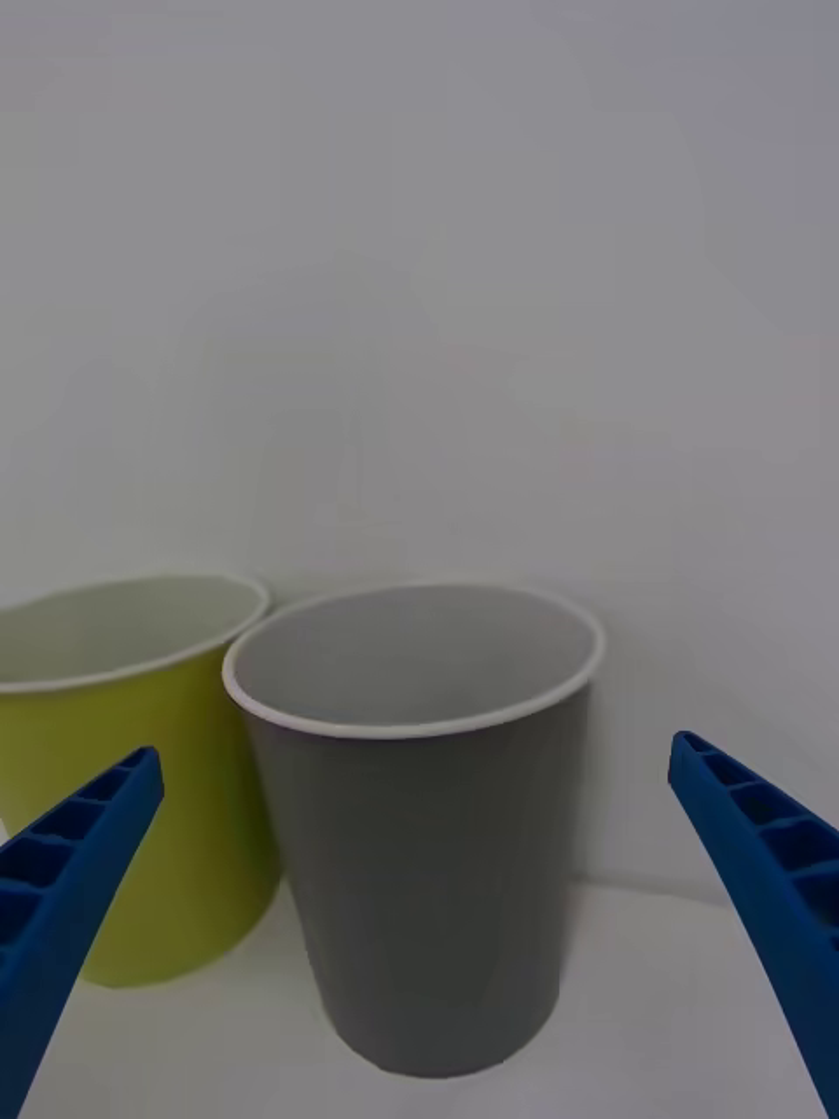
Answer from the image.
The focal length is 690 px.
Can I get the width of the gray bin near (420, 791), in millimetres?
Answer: 161 millimetres
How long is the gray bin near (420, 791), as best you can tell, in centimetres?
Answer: 28.5 centimetres
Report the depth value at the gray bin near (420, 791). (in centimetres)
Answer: 30.2 centimetres
